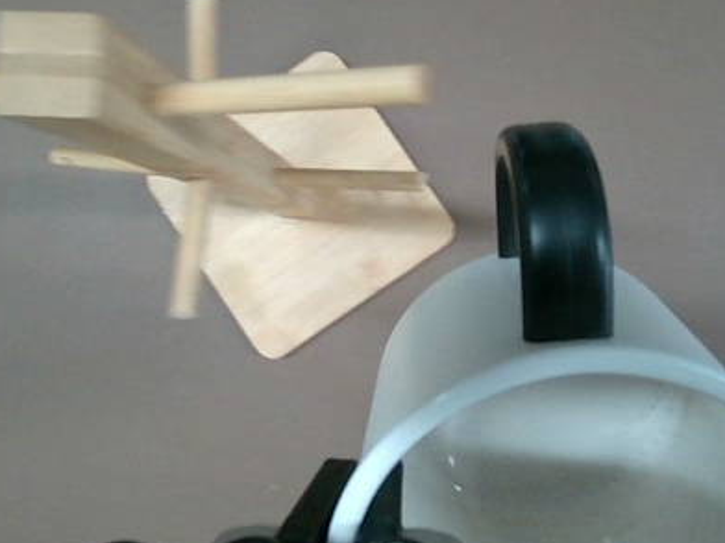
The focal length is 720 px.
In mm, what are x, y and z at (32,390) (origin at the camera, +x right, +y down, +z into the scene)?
(-235, 85, 523)

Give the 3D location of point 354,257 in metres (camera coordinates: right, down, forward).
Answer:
(-0.005, -0.010, 0.494)

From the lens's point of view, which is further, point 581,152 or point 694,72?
point 694,72

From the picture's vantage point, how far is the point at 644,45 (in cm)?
48.5

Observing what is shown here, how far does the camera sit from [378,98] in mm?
170

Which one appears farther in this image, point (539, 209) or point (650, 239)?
point (650, 239)

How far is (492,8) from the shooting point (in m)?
0.495

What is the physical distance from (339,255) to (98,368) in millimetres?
190

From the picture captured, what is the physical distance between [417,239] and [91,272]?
0.766 ft

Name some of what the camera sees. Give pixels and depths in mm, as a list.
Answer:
- rack (154, 115): 200 mm

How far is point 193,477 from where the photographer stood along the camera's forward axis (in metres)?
0.512

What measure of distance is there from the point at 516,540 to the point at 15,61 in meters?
0.175

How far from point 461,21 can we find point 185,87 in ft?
1.135

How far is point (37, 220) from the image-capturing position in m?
0.524

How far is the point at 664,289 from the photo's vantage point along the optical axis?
1.582 feet

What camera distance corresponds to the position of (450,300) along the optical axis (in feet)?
0.576

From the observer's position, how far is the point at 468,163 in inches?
19.51

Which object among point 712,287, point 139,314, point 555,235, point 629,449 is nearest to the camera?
point 555,235
